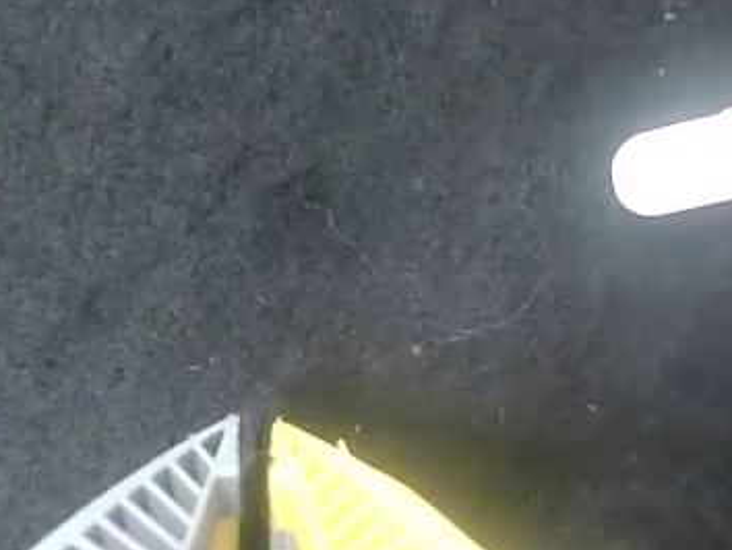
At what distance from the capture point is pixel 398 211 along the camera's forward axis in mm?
147

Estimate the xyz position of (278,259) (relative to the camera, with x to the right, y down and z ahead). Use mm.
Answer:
(-14, -2, 149)

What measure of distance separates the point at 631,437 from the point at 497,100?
0.06 m

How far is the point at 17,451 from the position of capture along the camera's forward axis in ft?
0.49

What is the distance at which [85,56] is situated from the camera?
0.503 ft

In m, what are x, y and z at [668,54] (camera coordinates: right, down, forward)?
(0.046, -0.033, 0.145)

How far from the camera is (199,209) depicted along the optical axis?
0.15 metres

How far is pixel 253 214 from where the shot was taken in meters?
0.15

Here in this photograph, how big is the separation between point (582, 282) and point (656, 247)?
0.48 inches

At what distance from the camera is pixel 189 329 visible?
0.490 feet

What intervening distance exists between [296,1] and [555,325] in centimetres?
6.5

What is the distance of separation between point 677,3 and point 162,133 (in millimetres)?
82

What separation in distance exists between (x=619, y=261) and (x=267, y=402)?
0.06m

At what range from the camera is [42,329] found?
0.496 ft

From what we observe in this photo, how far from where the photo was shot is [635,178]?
0.471 ft

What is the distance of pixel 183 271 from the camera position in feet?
0.49

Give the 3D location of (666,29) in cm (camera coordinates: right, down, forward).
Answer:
(4.6, -3.7, 14.5)

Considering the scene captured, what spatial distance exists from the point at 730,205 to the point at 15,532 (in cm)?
12.2
